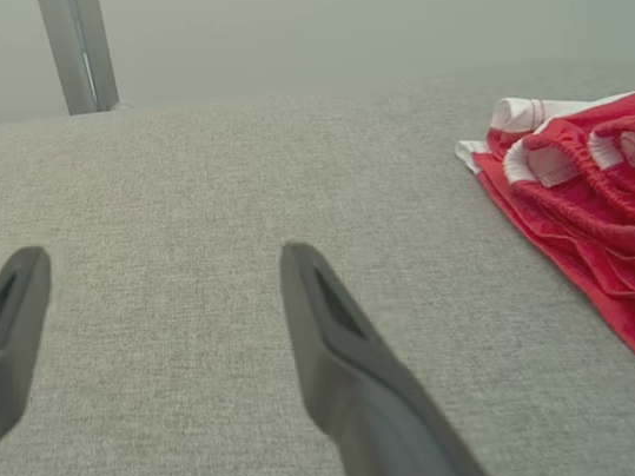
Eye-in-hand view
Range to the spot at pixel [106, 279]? Approx. 25.8 cm.
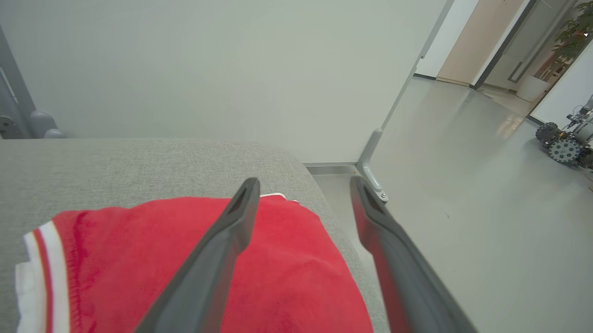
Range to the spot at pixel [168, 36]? Approx. 47.5 cm.
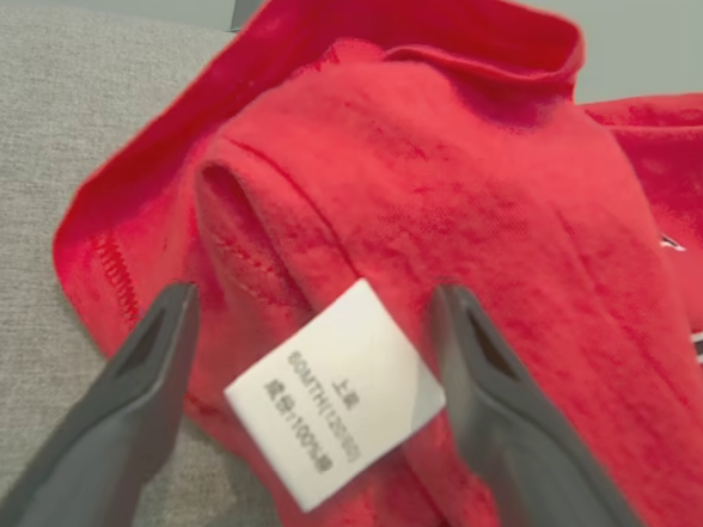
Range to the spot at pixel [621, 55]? Approx. 75.8 cm.
